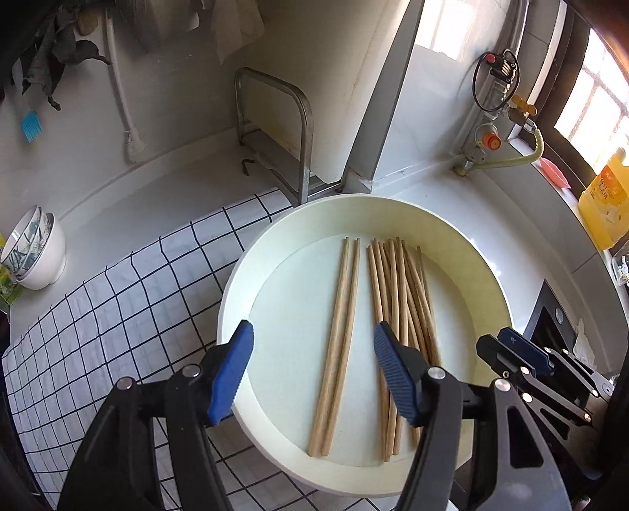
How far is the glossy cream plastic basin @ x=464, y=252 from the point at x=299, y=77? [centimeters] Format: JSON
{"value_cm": 27.9}
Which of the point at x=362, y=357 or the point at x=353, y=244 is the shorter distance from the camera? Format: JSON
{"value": "point at x=362, y=357"}
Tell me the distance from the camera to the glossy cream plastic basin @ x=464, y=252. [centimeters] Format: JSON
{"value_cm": 24.7}
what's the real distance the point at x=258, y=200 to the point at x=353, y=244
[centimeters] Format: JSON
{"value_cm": 13.5}
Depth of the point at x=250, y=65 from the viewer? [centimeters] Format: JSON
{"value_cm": 26.2}
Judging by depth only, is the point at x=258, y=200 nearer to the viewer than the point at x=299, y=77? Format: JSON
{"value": false}
